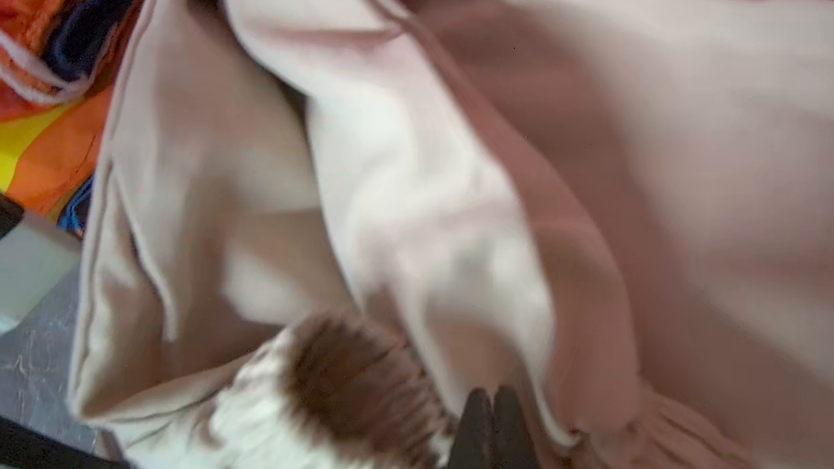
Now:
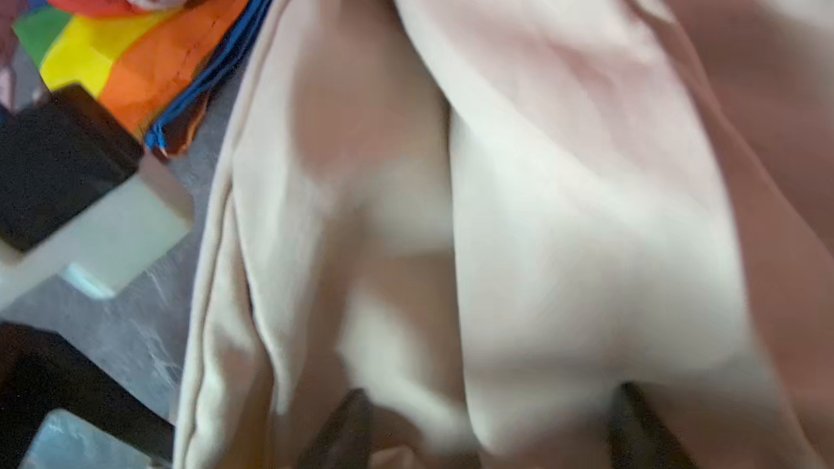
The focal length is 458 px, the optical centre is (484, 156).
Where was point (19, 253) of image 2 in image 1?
moved
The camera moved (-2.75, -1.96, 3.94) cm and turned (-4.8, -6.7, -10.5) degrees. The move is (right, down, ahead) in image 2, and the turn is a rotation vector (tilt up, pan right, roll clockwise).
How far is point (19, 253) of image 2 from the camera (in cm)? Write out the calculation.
Same point in image 1: it moved, so can't triangulate
Depth by eye ≈ 10.5 cm
